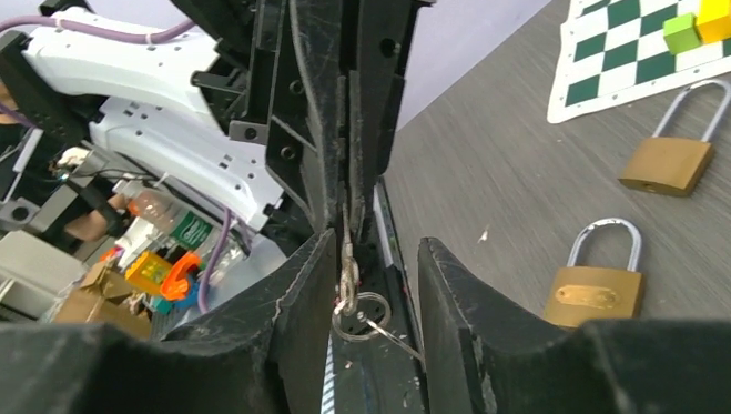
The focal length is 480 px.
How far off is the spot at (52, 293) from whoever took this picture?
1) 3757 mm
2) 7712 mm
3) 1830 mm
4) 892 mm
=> 1
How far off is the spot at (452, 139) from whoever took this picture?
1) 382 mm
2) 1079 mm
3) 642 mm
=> 3
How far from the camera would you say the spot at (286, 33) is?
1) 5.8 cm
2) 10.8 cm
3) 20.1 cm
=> 3
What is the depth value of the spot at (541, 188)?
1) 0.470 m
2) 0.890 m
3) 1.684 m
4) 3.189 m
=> 1
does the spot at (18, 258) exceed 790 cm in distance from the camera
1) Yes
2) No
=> 2
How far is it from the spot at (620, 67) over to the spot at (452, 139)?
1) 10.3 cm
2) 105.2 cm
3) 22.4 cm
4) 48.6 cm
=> 3
